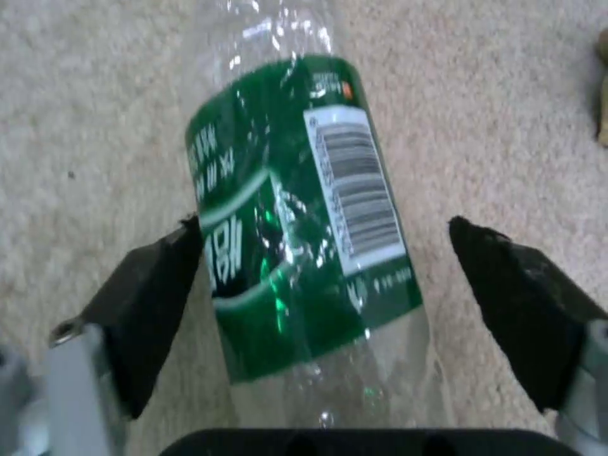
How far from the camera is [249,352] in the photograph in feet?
0.24

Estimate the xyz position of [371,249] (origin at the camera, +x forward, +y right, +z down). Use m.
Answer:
(0.073, 0.016, 0.004)

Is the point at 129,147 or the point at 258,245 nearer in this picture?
the point at 258,245

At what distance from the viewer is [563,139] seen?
0.17m

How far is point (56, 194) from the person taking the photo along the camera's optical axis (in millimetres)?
115

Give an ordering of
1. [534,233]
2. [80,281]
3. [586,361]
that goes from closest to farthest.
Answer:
[586,361]
[80,281]
[534,233]

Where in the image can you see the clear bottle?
[297, 234]

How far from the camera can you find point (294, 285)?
0.07m

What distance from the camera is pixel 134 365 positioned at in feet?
0.24

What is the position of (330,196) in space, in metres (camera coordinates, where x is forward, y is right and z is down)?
(0.072, 0.006, -0.006)

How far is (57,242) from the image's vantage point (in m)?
0.11

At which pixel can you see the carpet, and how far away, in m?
(506, 126), 0.165 m

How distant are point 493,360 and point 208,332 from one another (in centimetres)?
11.6

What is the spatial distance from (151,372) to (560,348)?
0.341ft

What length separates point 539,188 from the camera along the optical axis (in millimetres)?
157

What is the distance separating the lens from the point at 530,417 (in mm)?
125

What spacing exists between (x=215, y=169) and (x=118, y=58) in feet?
0.31

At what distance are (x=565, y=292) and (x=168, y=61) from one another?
15.9cm

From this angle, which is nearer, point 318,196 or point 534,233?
point 318,196
